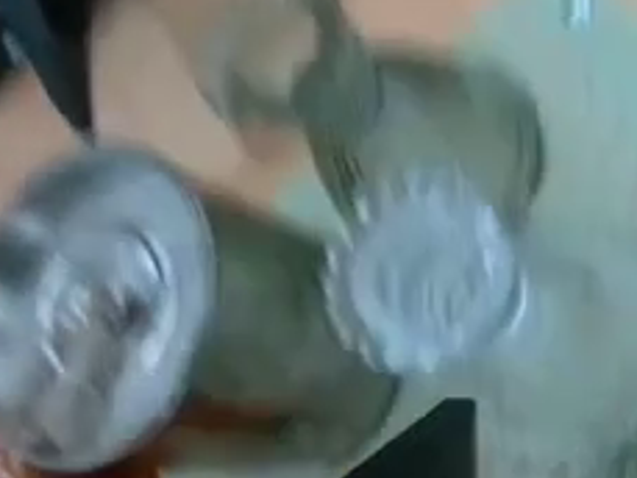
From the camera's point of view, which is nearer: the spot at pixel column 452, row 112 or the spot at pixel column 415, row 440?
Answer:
spot at pixel column 415, row 440
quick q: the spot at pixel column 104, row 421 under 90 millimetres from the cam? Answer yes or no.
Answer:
No
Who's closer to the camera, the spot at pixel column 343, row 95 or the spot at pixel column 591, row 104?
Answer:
spot at pixel column 343, row 95
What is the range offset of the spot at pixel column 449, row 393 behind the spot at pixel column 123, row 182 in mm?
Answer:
35
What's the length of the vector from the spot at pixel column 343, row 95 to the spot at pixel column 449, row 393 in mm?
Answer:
101
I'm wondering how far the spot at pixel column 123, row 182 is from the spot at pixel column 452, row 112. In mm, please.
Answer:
108
